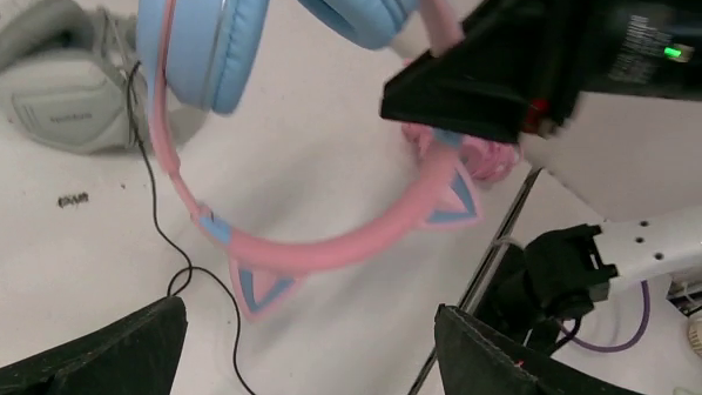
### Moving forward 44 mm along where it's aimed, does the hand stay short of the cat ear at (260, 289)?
Yes

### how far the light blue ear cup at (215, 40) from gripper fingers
126 mm

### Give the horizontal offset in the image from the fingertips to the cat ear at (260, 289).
37 mm to the left

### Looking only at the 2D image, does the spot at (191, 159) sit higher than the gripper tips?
Yes

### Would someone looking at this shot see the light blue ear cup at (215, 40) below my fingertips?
No

